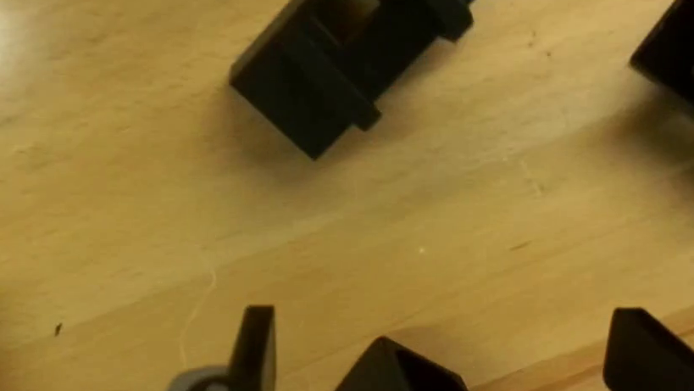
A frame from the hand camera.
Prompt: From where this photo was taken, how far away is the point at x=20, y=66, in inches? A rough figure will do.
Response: 8 inches

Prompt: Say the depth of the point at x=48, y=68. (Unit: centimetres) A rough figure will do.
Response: 20 centimetres

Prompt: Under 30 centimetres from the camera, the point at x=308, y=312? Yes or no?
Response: yes

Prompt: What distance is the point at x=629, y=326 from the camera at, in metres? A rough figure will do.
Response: 0.15 metres

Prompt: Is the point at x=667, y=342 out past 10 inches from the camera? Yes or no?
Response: no

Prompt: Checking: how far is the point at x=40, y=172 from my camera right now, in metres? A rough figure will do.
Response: 0.21 metres

